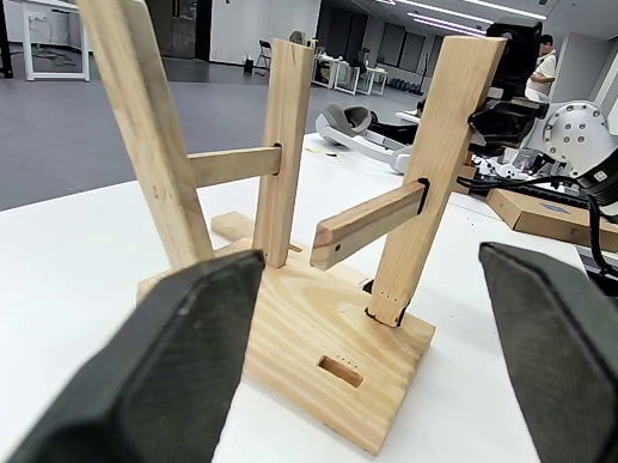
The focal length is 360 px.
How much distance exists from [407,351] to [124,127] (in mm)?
269

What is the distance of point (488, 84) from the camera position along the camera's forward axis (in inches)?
9.17

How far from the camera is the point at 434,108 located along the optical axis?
0.251 meters

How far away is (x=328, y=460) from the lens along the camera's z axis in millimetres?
247

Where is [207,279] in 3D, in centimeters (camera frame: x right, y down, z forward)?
(-2.0, 1.0, 7.4)

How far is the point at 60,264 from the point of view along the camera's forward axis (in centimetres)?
38.9

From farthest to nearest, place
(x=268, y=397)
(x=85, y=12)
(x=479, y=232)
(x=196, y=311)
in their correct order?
(x=479, y=232) → (x=268, y=397) → (x=85, y=12) → (x=196, y=311)

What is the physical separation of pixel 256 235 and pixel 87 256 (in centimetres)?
18.0

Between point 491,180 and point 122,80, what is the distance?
0.806m

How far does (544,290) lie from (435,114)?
218mm

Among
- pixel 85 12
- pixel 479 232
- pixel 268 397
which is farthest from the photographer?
pixel 479 232

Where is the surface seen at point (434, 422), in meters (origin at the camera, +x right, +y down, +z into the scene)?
(0.102, 0.157, 0.281)

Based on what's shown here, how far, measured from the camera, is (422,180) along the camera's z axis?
0.889 ft

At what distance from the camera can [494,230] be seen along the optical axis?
27.64 inches

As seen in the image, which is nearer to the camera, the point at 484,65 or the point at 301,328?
the point at 484,65

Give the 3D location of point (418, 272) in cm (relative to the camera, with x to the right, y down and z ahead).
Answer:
(9.4, 3.5, 29.9)

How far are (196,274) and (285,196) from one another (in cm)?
27.9

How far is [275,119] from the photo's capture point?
333mm

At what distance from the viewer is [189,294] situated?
0.225ft

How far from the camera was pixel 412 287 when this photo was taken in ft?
1.003

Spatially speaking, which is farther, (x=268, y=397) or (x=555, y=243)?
(x=555, y=243)

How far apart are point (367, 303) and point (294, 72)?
22.2 centimetres

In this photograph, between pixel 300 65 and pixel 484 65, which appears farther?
pixel 300 65
